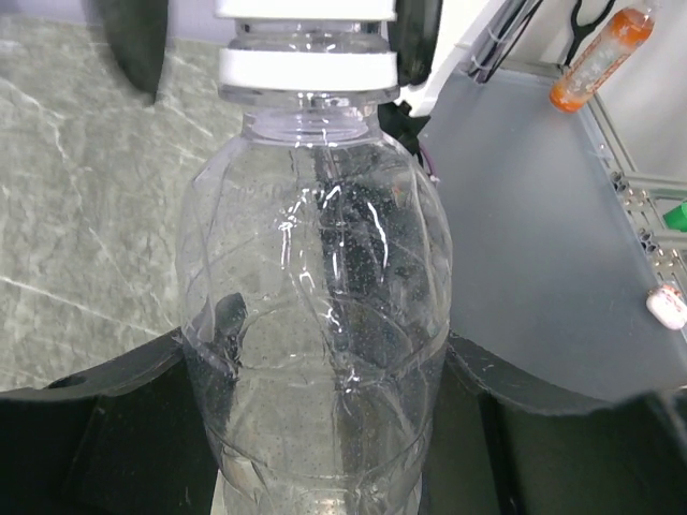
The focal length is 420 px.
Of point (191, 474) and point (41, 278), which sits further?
point (41, 278)

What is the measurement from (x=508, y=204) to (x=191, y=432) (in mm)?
623

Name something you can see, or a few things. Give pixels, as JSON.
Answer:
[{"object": "clear bottle", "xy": [317, 323]}]

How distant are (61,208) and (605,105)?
0.973 meters

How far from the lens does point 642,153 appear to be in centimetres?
107.4

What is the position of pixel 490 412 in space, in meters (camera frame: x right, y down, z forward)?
(0.024, 0.024, 0.067)

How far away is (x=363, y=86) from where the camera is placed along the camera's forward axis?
0.078m

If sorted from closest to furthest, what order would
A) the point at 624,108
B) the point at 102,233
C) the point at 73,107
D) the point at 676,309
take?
the point at 102,233 → the point at 73,107 → the point at 676,309 → the point at 624,108

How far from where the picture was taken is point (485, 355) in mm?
95

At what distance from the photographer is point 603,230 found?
66.8 centimetres

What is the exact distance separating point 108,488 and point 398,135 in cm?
46.4

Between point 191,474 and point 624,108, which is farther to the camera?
point 624,108

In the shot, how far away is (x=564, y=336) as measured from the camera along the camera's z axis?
0.551 meters

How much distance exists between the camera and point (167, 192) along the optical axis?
51.0cm

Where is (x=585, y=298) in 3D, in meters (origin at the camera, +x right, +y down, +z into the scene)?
(0.345, 0.055, 0.591)

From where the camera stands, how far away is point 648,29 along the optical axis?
2.119 feet

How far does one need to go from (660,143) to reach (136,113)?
1.216m

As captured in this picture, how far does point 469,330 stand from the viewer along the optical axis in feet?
1.708
